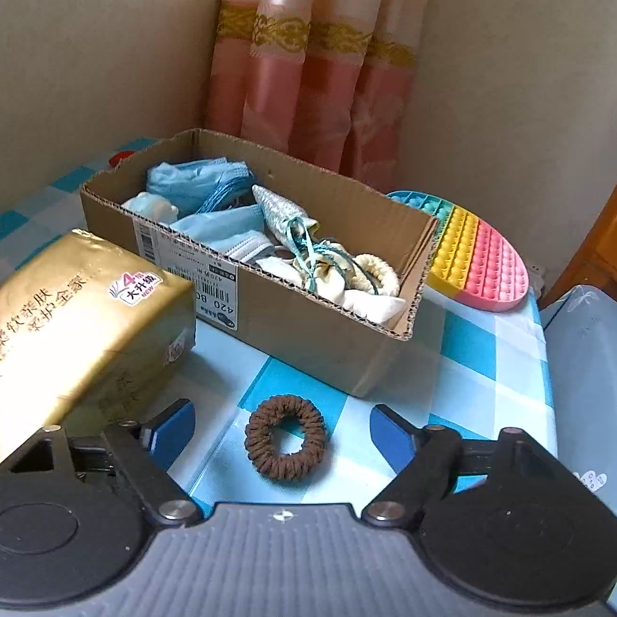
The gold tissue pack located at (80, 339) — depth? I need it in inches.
~5 inches
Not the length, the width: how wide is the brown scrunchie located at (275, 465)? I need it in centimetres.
~4 centimetres
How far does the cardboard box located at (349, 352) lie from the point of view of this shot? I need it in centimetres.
~18 centimetres
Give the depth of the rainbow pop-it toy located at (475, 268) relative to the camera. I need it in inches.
~13 inches
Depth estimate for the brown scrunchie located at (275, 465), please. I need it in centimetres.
~16 centimetres
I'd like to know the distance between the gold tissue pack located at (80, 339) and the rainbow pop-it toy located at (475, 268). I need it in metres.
~0.35 metres
